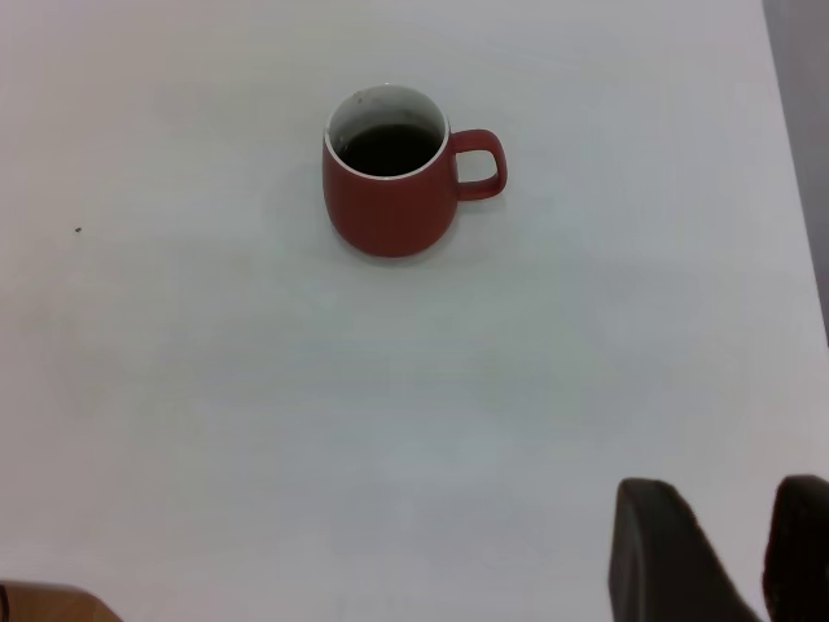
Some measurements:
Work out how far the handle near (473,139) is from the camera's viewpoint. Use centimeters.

52.4 cm

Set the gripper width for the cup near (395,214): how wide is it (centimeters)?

10.6 cm

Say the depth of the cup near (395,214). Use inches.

20.2 in

